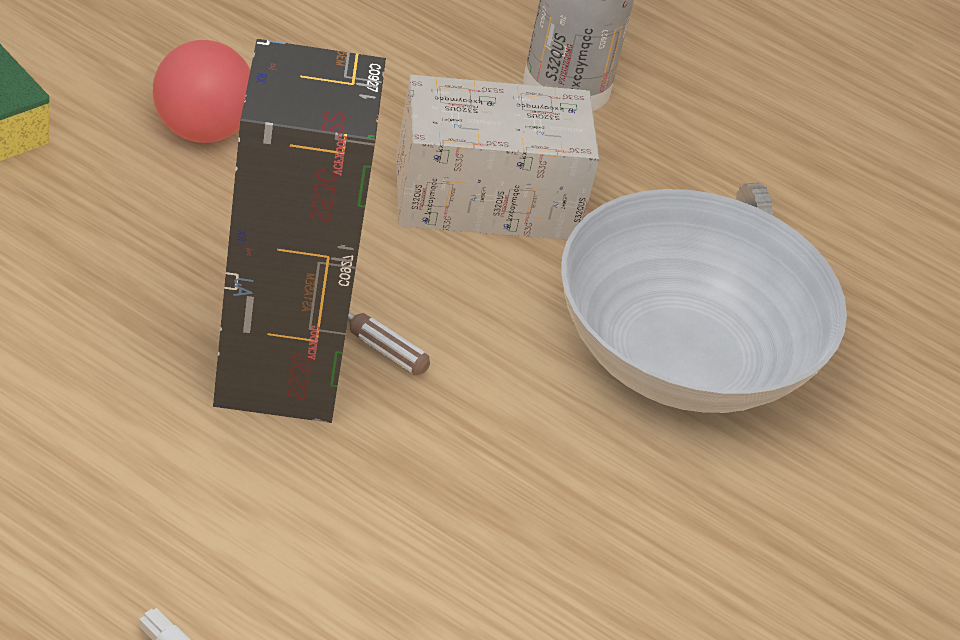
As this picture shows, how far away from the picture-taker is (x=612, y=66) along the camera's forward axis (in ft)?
4.82

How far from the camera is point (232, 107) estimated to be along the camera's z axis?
1.36m

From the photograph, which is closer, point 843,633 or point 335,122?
point 335,122

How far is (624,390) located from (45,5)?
0.50 meters

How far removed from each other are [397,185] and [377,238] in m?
0.05

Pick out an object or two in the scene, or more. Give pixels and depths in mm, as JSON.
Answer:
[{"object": "box", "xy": [495, 157], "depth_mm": 1334}, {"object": "bowl", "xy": [701, 299], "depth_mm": 1358}]

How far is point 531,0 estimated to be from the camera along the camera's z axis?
5.146 ft

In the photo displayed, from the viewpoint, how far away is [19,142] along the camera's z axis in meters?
1.36

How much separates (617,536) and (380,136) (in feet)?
1.18

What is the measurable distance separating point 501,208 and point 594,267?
0.08 m

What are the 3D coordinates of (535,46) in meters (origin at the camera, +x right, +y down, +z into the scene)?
(0.038, -0.189, 1.466)

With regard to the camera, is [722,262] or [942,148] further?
[942,148]

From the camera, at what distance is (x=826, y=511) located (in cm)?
125.4

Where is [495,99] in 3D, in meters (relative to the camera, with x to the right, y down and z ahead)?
(0.010, -0.142, 1.364)

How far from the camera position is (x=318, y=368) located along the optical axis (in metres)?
1.21

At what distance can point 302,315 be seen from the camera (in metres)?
1.18

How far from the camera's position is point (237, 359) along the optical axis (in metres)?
1.21

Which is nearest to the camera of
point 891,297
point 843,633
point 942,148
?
point 843,633
